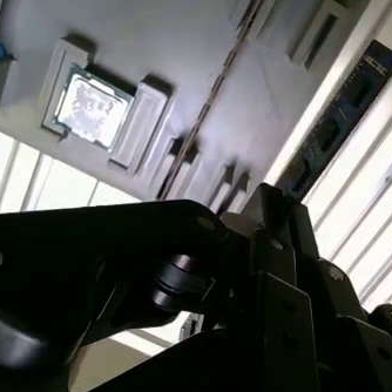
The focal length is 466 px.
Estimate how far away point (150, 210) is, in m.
0.10
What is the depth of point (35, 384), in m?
0.07
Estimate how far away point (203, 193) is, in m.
0.29
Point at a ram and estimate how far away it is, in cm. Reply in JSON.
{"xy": [349, 112], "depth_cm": 13.8}
